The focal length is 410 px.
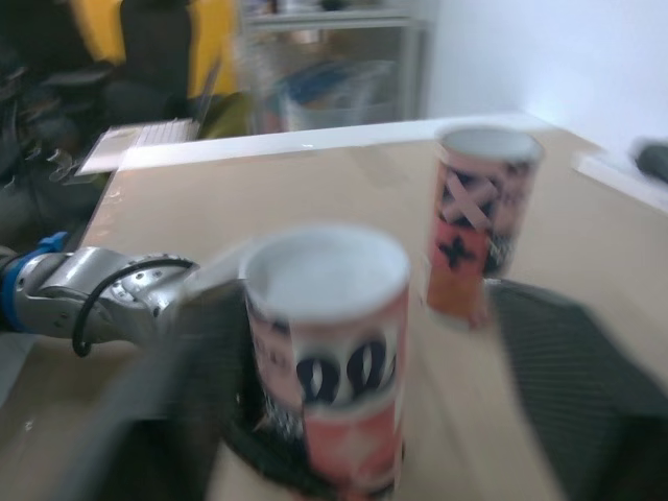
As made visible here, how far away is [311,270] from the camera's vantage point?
0.163 m

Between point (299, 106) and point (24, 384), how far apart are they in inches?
37.44

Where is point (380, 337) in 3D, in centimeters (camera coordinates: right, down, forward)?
(1.8, 3.2, 15.4)

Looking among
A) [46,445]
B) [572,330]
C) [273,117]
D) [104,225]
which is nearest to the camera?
[572,330]

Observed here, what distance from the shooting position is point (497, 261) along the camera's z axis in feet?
1.012

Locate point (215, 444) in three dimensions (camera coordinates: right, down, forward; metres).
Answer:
(-0.023, 0.038, 0.080)

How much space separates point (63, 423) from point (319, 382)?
223 millimetres

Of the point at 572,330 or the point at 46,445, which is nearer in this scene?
the point at 572,330

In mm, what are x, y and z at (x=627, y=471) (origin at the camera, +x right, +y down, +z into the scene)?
(46, 34, 63)

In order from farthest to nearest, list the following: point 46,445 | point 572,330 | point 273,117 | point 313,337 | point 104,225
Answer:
point 273,117, point 104,225, point 46,445, point 313,337, point 572,330

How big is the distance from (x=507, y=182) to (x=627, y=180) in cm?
39.0

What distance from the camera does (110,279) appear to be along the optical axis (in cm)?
27.1

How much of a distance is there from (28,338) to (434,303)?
34.2 centimetres

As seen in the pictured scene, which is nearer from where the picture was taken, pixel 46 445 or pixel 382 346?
pixel 382 346

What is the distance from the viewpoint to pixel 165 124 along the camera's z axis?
1.003 m

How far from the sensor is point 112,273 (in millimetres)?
291

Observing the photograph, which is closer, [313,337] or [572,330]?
[572,330]

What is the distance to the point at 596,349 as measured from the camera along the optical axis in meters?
0.069

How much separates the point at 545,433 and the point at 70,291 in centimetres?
29.8

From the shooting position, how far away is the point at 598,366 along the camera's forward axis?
67mm

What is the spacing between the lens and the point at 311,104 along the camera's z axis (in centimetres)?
118.3

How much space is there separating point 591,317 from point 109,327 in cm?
28.9

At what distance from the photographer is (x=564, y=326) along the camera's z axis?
0.246ft
